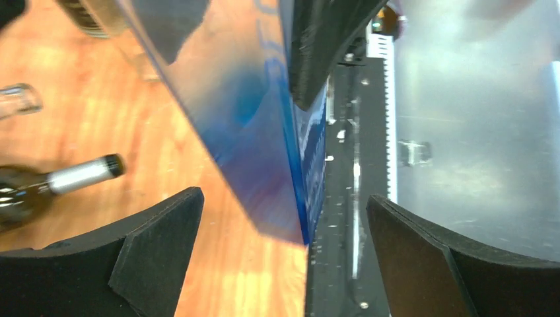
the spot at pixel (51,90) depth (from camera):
0.422 m.
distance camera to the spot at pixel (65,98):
0.422 m.
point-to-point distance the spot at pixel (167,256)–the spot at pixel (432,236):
0.094 m.
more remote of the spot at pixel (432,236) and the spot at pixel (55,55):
The spot at pixel (55,55).
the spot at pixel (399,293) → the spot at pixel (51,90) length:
0.528 m.
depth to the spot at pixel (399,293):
0.106 m.
